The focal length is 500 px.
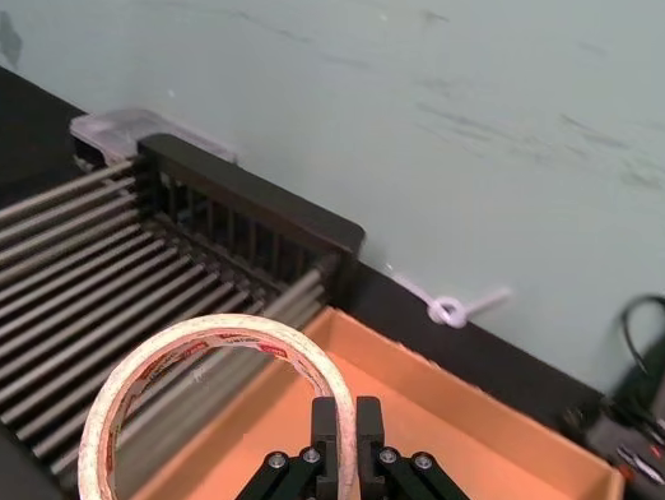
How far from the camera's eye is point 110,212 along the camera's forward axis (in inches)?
16.29

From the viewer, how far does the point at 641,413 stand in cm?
29.4

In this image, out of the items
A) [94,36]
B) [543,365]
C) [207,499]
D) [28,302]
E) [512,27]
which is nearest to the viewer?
[207,499]

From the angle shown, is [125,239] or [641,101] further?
[125,239]

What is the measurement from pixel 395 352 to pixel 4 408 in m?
0.24

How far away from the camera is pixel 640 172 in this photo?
0.30m

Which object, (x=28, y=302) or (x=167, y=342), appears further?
(x=28, y=302)

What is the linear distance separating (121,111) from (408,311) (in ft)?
1.25

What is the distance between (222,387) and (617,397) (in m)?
0.25

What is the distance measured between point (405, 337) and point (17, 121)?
53.9 centimetres

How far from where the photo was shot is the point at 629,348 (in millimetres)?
340

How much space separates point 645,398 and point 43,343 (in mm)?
388

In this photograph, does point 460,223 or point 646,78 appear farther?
point 460,223

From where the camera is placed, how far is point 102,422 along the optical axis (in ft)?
0.56

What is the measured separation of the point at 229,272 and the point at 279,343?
233 mm

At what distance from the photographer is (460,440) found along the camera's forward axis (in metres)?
0.33

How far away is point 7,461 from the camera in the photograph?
19.3cm

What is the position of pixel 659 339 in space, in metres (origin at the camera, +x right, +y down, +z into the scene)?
(0.215, 0.059, 0.329)

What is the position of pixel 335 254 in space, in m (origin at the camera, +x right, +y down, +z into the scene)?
(0.002, 0.003, 0.338)

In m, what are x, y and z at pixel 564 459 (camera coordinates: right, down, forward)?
(0.139, 0.125, 0.296)

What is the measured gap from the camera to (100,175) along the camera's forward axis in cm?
39.0

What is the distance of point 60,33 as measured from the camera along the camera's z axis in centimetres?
61.6

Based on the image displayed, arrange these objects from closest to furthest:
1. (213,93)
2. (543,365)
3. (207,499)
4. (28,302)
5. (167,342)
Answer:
(167,342), (207,499), (28,302), (543,365), (213,93)
